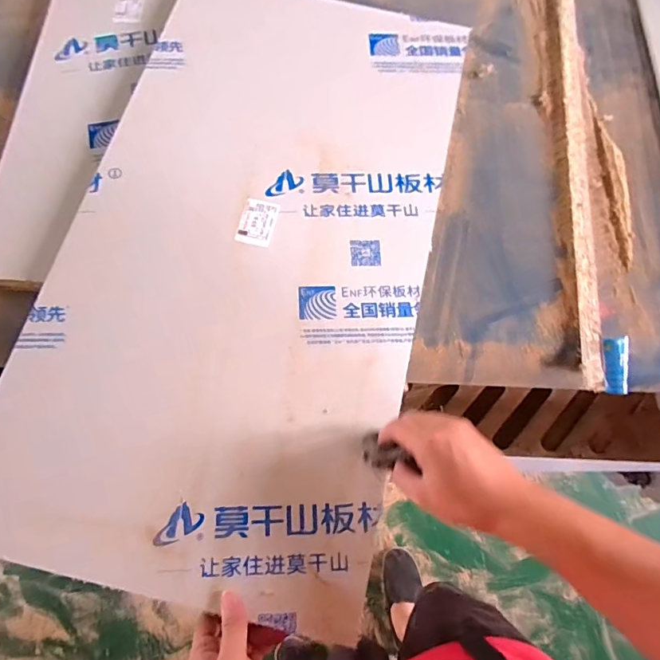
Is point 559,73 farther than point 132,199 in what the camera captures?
Yes

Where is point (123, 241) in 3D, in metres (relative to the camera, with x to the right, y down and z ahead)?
(-0.234, -0.094, 0.517)

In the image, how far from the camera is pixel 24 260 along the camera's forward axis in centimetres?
52.7

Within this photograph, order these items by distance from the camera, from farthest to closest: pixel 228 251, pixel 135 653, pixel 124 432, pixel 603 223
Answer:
pixel 135 653
pixel 603 223
pixel 228 251
pixel 124 432

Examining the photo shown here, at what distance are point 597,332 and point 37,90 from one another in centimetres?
77.0

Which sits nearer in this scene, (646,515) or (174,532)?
(174,532)

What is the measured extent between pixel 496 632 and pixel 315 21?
85.3cm

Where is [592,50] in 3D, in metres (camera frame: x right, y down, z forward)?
(0.370, -0.385, 0.712)

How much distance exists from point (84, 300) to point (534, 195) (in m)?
0.550

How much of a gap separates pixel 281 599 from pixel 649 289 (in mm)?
528

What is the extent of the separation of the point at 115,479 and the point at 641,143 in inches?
29.52

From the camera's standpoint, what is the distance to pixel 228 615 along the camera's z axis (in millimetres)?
355

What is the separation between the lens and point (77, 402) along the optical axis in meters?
0.438

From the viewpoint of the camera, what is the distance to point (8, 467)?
1.309 feet

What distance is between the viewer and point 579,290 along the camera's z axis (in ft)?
1.750

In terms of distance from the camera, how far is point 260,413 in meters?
0.449

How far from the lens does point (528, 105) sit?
659 millimetres

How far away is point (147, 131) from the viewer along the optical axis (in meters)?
0.579

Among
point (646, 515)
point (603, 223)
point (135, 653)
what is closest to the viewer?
point (603, 223)

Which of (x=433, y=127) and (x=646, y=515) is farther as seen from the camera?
(x=646, y=515)

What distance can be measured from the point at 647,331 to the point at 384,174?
35.2cm

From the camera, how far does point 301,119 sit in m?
0.603

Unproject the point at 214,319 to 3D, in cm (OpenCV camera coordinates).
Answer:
(-12.6, -0.8, 48.8)
